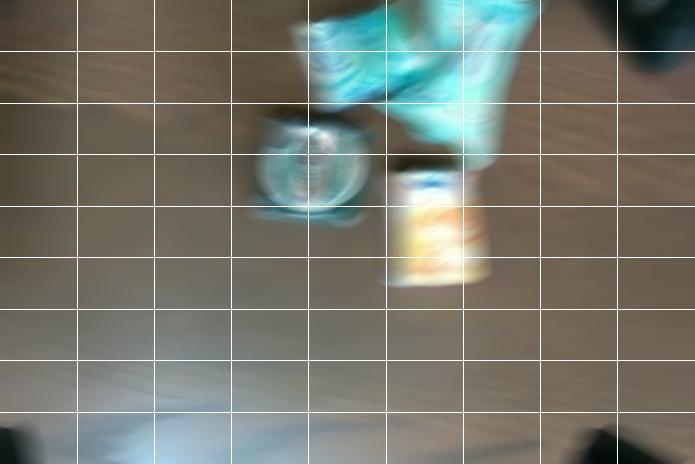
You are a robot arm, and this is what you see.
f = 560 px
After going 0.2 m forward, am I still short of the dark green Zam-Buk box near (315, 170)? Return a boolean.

true

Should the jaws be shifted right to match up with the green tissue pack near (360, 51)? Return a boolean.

true

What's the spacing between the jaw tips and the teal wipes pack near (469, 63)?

0.334 m

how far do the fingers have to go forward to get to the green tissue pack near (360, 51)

0.309 m

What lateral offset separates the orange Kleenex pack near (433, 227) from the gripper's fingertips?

right by 0.084 m

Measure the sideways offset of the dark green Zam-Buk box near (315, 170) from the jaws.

right by 0.010 m

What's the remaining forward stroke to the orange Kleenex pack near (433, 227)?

0.259 m

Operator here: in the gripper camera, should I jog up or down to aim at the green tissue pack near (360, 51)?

up

